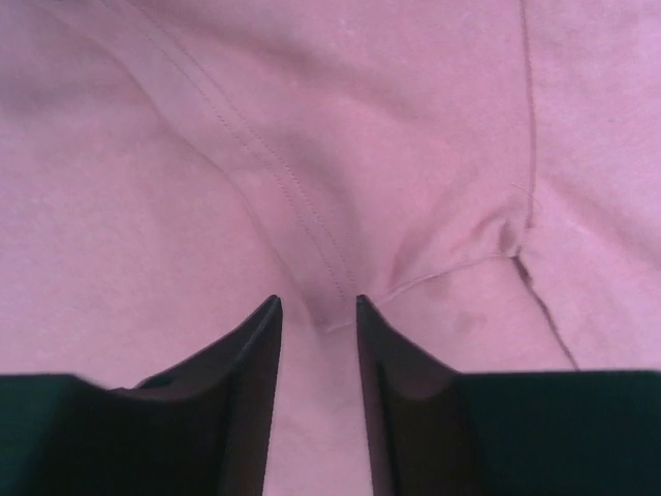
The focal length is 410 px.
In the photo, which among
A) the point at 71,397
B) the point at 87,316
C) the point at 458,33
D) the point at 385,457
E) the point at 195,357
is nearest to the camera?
the point at 71,397

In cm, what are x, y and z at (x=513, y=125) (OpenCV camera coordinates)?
(7.2, -5.0, 16.2)

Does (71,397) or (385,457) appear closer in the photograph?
(71,397)

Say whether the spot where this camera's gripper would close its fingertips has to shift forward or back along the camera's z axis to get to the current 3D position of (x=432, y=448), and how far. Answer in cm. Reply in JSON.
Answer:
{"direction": "back", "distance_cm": 10.1}

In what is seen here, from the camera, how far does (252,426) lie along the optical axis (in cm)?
9.4

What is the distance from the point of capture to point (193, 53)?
161mm

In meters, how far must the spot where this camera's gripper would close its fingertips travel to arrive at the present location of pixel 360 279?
0.033

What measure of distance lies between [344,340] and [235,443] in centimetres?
10.6

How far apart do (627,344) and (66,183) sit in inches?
10.02

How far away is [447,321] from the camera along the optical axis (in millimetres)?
178

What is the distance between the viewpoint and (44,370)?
0.189 m

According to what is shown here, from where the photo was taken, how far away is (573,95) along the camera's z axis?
0.518 ft

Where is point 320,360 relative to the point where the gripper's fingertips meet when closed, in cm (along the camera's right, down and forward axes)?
(0.0, 3.0, 3.5)

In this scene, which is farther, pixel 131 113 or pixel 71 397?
pixel 131 113

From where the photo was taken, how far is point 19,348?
18.8cm

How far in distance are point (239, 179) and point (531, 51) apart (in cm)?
12.7

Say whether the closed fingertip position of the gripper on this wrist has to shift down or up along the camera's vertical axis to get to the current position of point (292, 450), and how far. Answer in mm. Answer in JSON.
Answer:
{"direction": "down", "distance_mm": 76}

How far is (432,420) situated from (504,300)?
0.144m

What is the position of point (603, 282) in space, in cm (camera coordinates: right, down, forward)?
(11.6, 1.4, 17.2)

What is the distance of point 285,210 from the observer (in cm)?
17.2

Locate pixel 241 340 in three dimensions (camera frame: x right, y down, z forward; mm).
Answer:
(-23, 22, 101)

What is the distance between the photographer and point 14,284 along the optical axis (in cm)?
18.2

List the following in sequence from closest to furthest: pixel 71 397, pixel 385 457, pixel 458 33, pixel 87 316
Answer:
pixel 71 397 < pixel 385 457 < pixel 458 33 < pixel 87 316

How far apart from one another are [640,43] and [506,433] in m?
0.186

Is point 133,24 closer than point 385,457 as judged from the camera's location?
No

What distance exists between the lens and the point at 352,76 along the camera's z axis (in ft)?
0.529

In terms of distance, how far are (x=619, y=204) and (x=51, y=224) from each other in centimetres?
24.2
